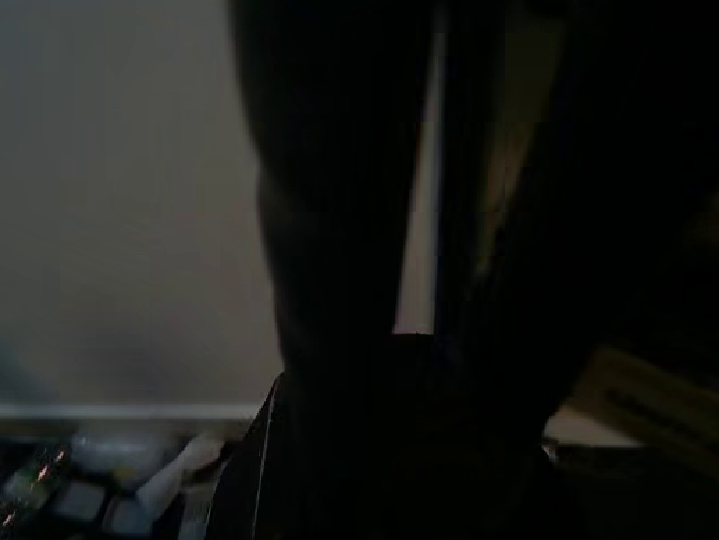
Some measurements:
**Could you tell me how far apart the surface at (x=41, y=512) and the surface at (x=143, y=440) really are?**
That's roughly 16.8 centimeters.

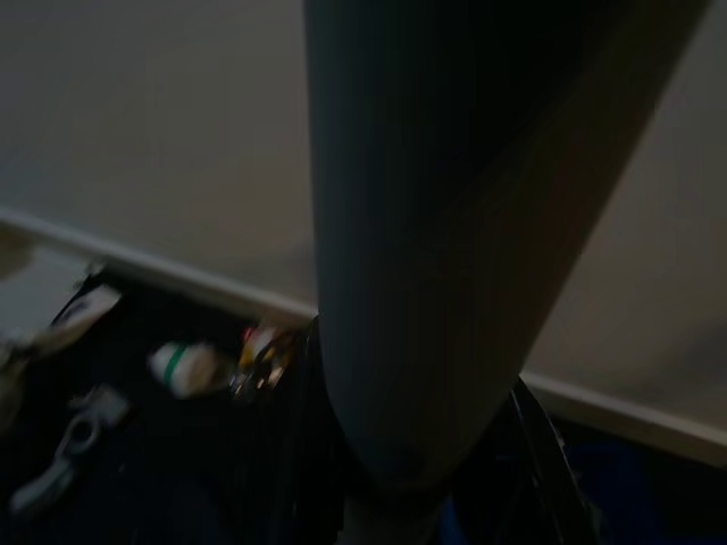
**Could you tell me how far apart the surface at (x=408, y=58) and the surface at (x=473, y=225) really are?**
That's roughly 1.7 centimeters.

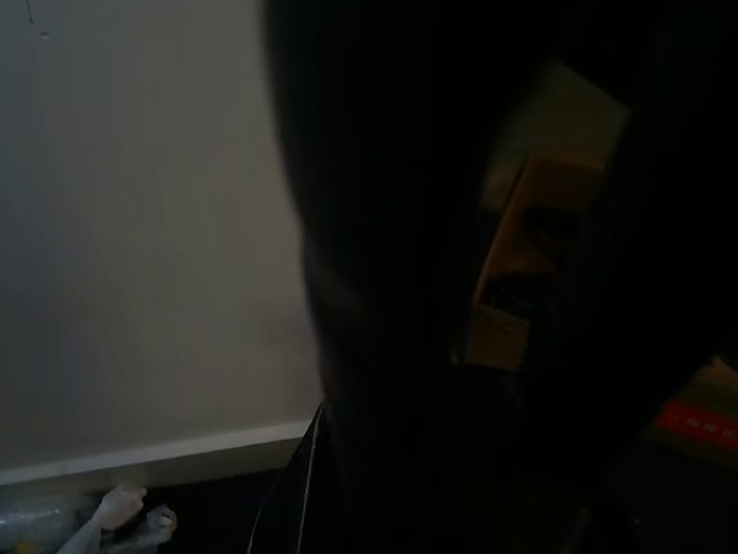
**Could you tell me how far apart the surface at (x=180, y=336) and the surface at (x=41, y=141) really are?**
That's roughly 20.9 centimeters.

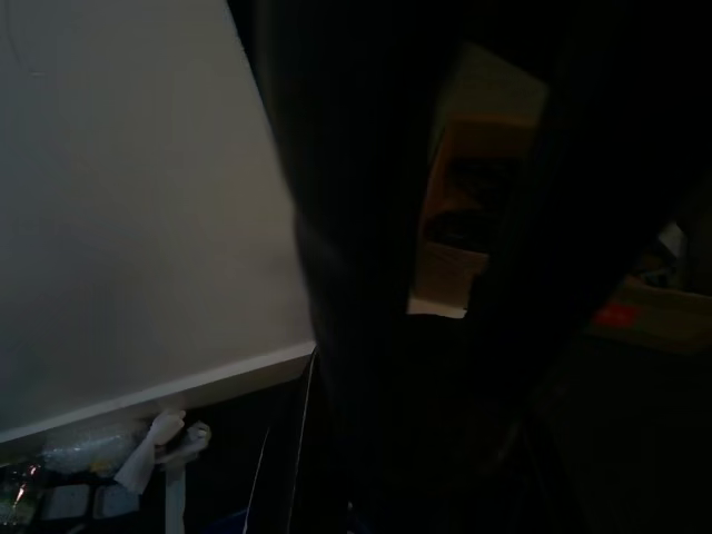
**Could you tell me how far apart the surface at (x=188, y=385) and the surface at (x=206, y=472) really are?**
That's roughly 13.8 centimeters.

